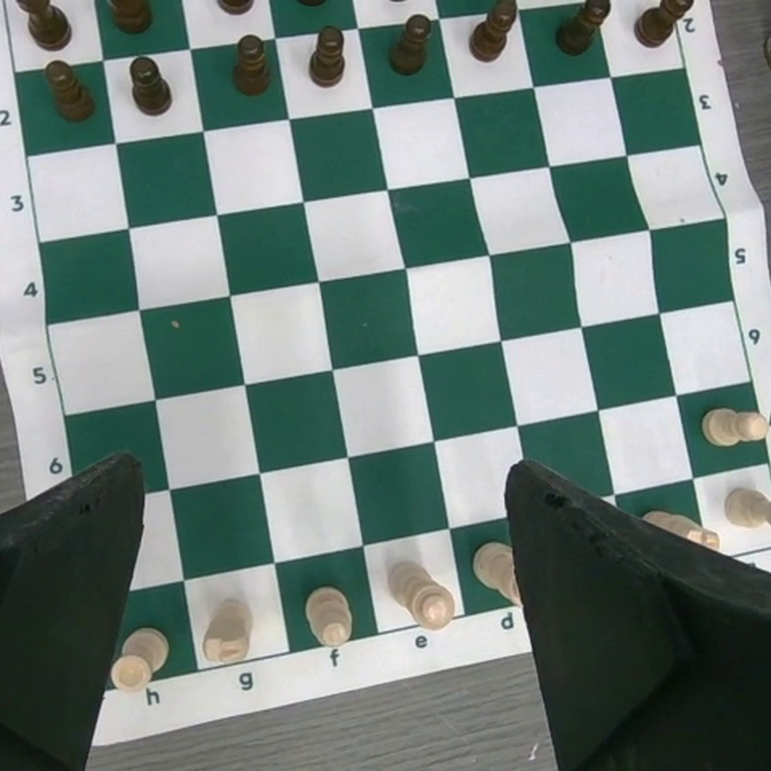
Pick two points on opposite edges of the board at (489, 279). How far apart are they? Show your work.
Physical span ≈ 33.3 cm
Opposite edges: (6, 377), (764, 224)
Span in the image = sqrt((764 - 6)^2 + (377 - 224)^2) = 773 px
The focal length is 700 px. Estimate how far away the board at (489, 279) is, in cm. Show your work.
Distance = focal length * physical span / span in the image = 700 * 33.3 / 773 = 30.2 cm
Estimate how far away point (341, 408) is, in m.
0.290
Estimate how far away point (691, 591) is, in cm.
7.4
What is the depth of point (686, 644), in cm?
7.3
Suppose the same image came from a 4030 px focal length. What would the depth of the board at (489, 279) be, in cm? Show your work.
Distance = focal length * physical span / span in the image = 4030 * 33.3 / 773 = 173.6 cm
